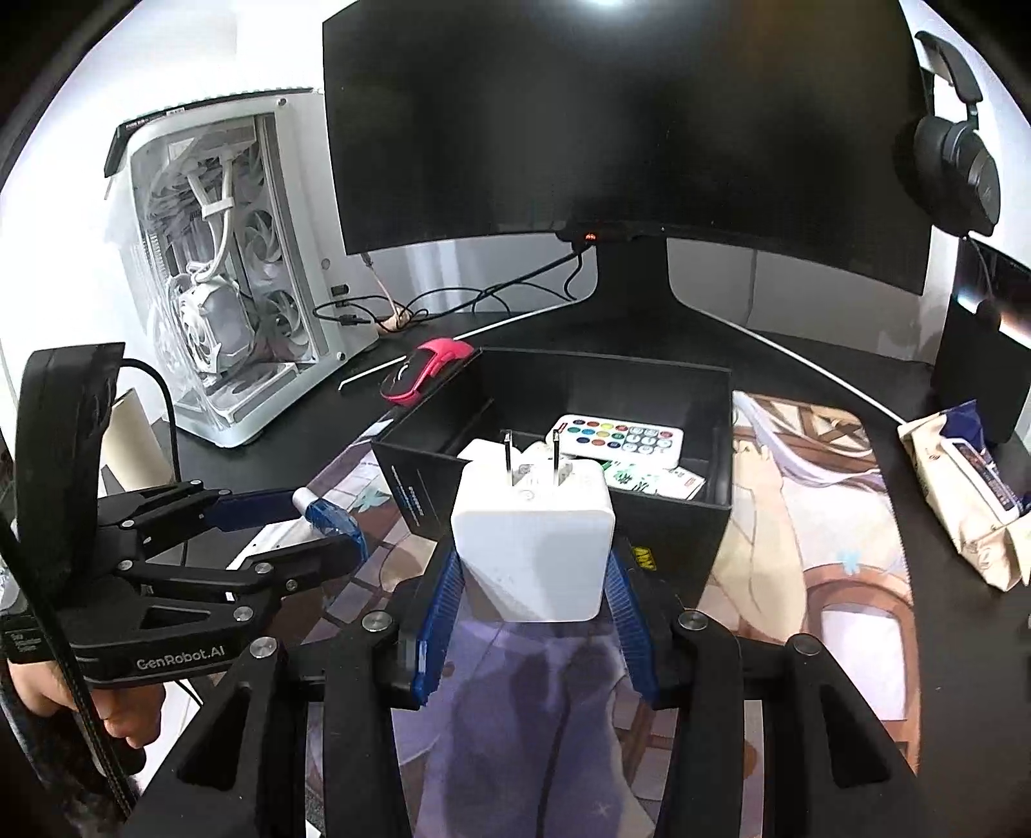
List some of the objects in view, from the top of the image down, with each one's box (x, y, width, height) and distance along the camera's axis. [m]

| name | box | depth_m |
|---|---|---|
| red computer mouse | [380, 338, 94, 69] | 0.358 |
| black box | [372, 348, 361, 257] | 0.290 |
| anime desk mat | [233, 392, 687, 446] | 0.137 |
| white remote control | [552, 414, 131, 55] | 0.246 |

